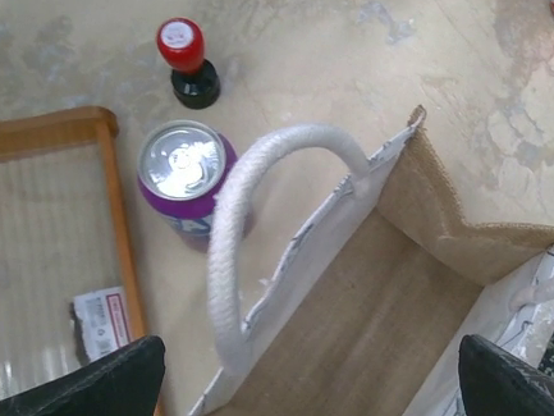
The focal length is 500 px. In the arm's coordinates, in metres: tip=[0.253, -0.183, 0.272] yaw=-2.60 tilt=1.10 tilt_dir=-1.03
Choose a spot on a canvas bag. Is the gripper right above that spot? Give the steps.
Canvas bag: pixel (335, 378)
Spot straight below the gripper: (317, 382)
Offset right in the image ≈ 0.015 m
Offset up in the image ≈ 0.003 m
Image right, in the arm's axes = (cos(yaw), sin(yaw)) = (cos(-2.60), sin(-2.60)) = (-0.857, -0.516)
Image up, in the arm's axes = (-sin(yaw), cos(yaw)) = (0.516, -0.857)
Move = offset right * image right + offset up * image up = 0.015 * (-0.857, -0.516) + 0.003 * (0.516, -0.857) = (-0.011, -0.010) m
New position = tip + move = (0.253, -0.183) + (-0.011, -0.010) = (0.242, -0.193) m
Length of the move = sqrt((-0.011)^2 + (-0.010)^2) = 0.015 m
Lined up (within 0.02 m)? 0.015 < 0.02, so yes
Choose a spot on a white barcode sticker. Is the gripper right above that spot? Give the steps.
White barcode sticker: pixel (99, 311)
Spot straight below the gripper: (317, 382)
Offset right in the image ≈ -0.165 m
Offset up in the image ≈ 0.049 m
Image right, in the arm's axes = (cos(yaw), sin(yaw)) = (cos(-2.60), sin(-2.60)) = (-0.857, -0.516)
Image up, in the arm's axes = (-sin(yaw), cos(yaw)) = (0.516, -0.857)
Move = offset right * image right + offset up * image up = -0.165 * (-0.857, -0.516) + 0.049 * (0.516, -0.857) = (0.167, 0.043) m
New position = tip + move = (0.253, -0.183) + (0.167, 0.043) = (0.420, -0.140) m
Length of the move = sqrt(0.167^2 + 0.043^2) = 0.172 m
Lined up (within 0.02 m)? 0.172 >= 0.02, so no
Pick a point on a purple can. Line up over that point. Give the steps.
Purple can: pixel (187, 160)
Spot straight below the gripper: (317, 382)
Offset right in the image ≈ -0.081 m
Offset up in the image ≈ 0.128 m
Image right, in the arm's axes = (cos(yaw), sin(yaw)) = (cos(-2.60), sin(-2.60)) = (-0.857, -0.516)
Image up, in the arm's axes = (-sin(yaw), cos(yaw)) = (0.516, -0.857)
Move = offset right * image right + offset up * image up = -0.081 * (-0.857, -0.516) + 0.128 * (0.516, -0.857) = (0.135, -0.068) m
New position = tip + move = (0.253, -0.183) + (0.135, -0.068) = (0.388, -0.251) m
Length of the move = sqrt(0.135^2 + (-0.068)^2) = 0.151 m
Already lined up (within 0.02 m)? 0.151 >= 0.02, so no
